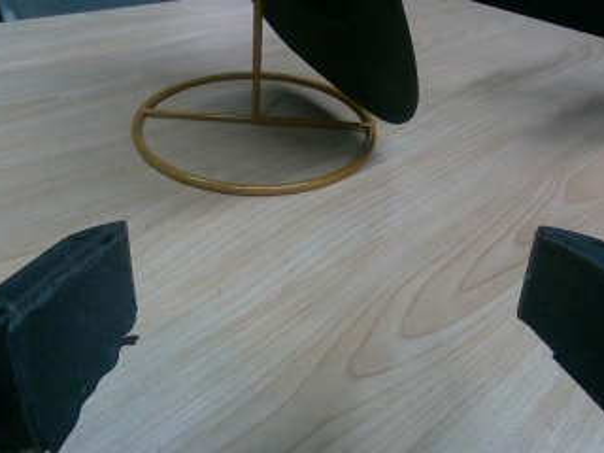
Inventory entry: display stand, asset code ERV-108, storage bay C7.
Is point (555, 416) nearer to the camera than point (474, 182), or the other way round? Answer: Point (555, 416), I think.
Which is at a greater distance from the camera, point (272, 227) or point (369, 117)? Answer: Point (369, 117) is further away.
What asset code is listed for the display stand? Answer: The asset code listed is ERV-108.
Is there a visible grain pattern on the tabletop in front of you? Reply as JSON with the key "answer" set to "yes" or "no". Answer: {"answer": "yes"}
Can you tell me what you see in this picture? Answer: A gold-coloured stand with a ring-shaped base sits on a pale wood-grain table, with a dark, rounded object hanging down beside its upright and my two dark gripper fingers at the left and right edges.
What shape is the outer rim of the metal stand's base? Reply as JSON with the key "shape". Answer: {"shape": "circle"}
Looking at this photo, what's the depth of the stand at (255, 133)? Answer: Its depth is about 26.7 cm.
